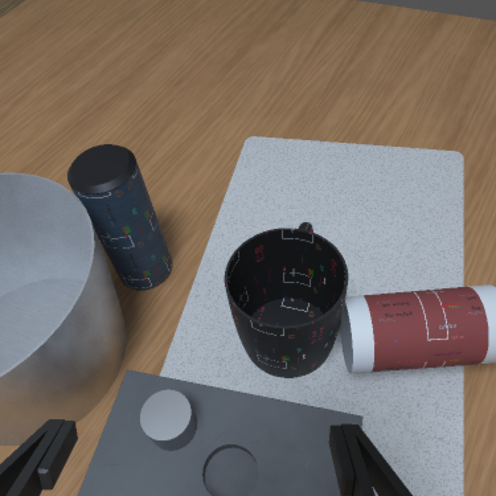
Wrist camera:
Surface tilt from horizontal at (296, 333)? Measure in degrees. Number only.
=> 89
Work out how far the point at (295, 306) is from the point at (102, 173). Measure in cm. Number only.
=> 19.3
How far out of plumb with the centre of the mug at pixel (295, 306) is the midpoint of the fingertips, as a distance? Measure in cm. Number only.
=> 16.2
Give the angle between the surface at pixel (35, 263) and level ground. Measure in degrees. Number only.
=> 82
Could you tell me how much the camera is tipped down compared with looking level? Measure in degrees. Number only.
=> 51
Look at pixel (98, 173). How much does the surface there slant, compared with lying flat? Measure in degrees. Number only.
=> 0
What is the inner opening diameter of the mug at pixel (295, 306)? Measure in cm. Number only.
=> 8.1
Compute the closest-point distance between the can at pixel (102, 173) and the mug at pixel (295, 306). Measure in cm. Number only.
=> 8.6
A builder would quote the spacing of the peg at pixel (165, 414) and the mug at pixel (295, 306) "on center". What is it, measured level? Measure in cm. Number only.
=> 12.0
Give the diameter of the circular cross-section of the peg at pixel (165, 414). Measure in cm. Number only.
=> 3.5
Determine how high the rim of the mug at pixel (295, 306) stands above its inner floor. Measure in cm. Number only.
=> 8.7
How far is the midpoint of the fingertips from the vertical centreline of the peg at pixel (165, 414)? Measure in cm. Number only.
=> 10.1
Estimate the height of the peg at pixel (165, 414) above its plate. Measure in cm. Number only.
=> 2.4
